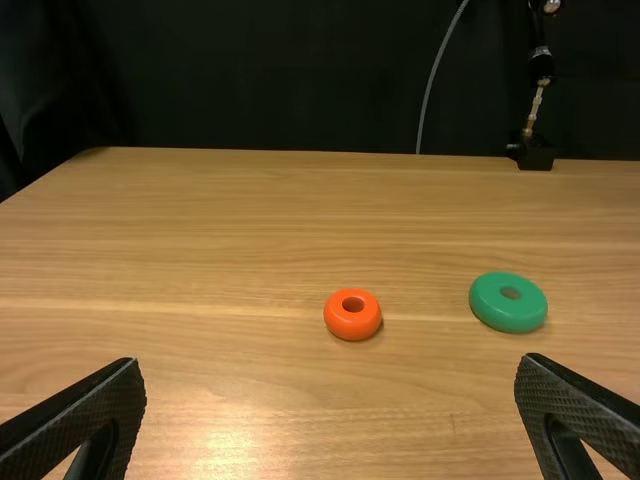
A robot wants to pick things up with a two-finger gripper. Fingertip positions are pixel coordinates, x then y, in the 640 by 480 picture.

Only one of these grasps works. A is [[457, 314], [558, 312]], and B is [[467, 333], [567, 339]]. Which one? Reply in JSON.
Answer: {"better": "A", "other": "slips"}

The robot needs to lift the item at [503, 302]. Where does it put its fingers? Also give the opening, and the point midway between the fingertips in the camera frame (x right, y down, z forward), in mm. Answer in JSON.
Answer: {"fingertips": [[456, 289], [558, 326]], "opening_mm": 79, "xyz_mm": [147, 56, 315]}

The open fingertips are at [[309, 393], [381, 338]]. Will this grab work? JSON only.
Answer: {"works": false, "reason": "slips"}

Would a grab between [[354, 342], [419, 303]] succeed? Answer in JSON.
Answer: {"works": false, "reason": "finger_hits_object"}

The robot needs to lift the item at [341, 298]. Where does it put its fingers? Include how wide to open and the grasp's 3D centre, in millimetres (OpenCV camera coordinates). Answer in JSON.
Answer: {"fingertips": [[310, 318], [393, 325]], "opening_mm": 63, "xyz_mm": [22, 64, 300]}

